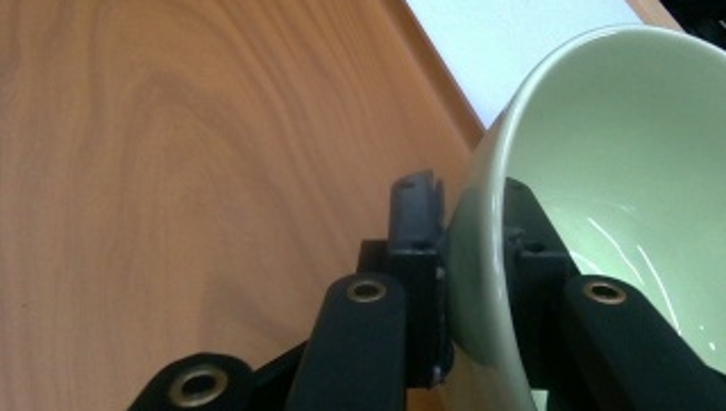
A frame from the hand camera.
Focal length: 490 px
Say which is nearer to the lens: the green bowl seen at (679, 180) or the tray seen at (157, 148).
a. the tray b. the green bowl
b
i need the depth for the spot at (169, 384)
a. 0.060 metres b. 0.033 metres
a
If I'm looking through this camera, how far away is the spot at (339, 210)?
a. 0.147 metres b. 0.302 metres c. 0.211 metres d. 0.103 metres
c
